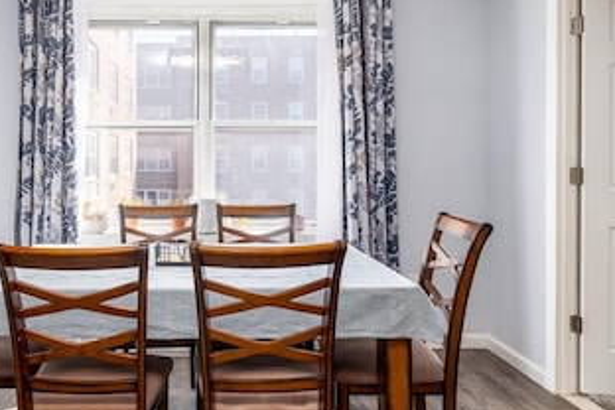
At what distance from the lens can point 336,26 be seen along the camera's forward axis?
4140 mm

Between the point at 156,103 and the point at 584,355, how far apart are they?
9.27 feet

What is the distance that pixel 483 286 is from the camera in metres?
4.42

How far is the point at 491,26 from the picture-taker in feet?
14.2

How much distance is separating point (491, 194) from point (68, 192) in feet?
8.58

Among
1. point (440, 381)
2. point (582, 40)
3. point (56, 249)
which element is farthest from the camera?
point (582, 40)

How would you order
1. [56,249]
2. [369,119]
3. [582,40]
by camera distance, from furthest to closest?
1. [369,119]
2. [582,40]
3. [56,249]

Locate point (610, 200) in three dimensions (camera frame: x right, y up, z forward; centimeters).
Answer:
(146, 3, 354)

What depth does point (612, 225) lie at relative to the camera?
355cm

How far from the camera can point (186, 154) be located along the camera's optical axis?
433 centimetres

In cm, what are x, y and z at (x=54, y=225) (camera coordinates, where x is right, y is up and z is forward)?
(-153, -13, 385)

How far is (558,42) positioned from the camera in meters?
3.53

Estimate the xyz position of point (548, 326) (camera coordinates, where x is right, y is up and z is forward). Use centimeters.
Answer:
(121, -61, 368)

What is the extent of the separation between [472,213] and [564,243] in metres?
0.89

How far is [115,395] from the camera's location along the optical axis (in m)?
1.97

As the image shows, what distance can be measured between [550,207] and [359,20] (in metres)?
1.55

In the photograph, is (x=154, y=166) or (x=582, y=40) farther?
(x=154, y=166)

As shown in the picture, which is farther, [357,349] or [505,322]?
[505,322]

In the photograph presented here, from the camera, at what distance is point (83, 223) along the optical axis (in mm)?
4191

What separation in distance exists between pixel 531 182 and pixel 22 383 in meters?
2.90

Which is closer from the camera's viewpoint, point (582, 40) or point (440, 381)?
point (440, 381)

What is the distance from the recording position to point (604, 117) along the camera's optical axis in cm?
352

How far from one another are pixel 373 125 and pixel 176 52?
1.36 metres
